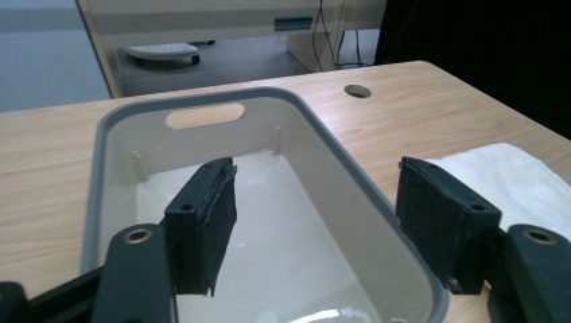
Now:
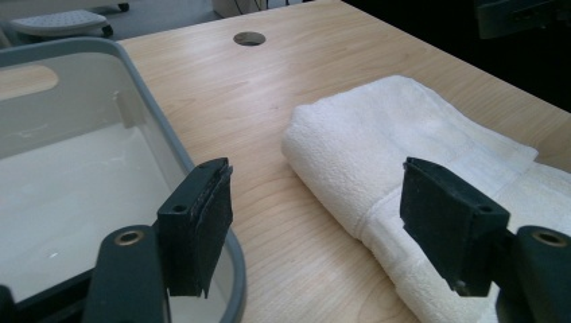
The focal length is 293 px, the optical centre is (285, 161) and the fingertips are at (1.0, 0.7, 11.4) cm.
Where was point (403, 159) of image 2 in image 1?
[524, 216]
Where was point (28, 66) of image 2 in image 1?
[231, 104]
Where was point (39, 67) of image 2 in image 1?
[237, 105]
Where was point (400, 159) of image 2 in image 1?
[523, 216]
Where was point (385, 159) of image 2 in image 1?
[511, 214]
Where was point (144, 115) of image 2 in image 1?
[300, 147]
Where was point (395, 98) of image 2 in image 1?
[507, 163]
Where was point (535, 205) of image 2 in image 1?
out of view
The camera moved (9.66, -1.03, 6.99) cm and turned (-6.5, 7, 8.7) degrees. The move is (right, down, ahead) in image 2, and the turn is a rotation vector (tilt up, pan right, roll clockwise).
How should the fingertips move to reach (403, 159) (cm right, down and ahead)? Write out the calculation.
In image 1: (524, 216)
Lens distortion: small
With the camera's turn undone = (524, 216) rotated by (6.5, -7, -8.7) degrees = (471, 148)
Disparity in x = 471 - 403 = 68 px
Pixels from centre = 471 - 285 = 186 px
Depth = (focal length * move right - pixels from centre * move ahead) / disparity = (293 * 9.66 - 186 * 6.99) / 68 = (2830.38 - 1300.14) / 68 = 1530.24 / 68 = 22.5 cm
Right of the camera = (x - centre x) * depth / focal length = (403 - 285) * 22.5 / 293 = 9.1 cm
Down from the camera = (y - centre y) * depth / focal length = (159 - 161) * 22.5 / 293 = -0.2 cm
From the fingertips = (right, down, depth) - fingertips = (9.1, -0.2, 22.5) - (1.0, 0.7, 11.4) = (8.1, -0.9, 11.1) cm
Would closing now pinch that exact spot? no
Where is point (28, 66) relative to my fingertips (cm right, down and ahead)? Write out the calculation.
In image 1: (231, 104)
Lens distortion: small
With the camera's turn undone = (231, 104) rotated by (6.5, -7, -8.7) degrees = (180, 78)
Disparity in x = 180 - 28 = 152 px
Pixels from centre = 180 - 285 = -105 px
Depth = (focal length * move right - pixels from centre * move ahead) / disparity = (293 * 9.66 - (-105) * 6.99) / 152 = (2830.38 - (-733.95)) / 152 = 3564.33 / 152 = 23.4 cm
Right of the camera ~ -20.7 cm
Down from the camera ~ -7.7 cm
From the fingertips = (right, down, depth) - fingertips = (-20.7, -7.7, 23.4) - (1.0, 0.7, 11.4) = (-21.7, -8.4, 12.0) cm
Would closing now pinch that exact spot? no
